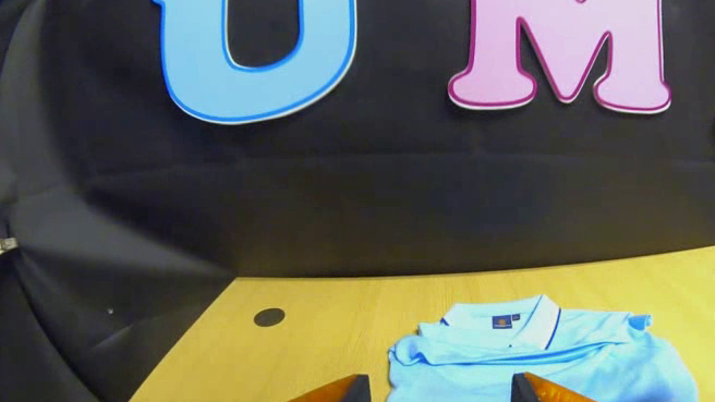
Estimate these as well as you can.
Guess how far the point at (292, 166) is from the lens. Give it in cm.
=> 49.3 cm
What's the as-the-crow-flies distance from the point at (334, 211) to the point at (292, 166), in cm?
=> 10.1 cm
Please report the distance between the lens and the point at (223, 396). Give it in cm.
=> 35.7 cm
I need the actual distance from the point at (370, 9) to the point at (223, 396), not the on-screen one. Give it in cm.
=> 58.1 cm
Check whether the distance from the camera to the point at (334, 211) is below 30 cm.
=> no
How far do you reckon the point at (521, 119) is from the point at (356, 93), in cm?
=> 22.4 cm
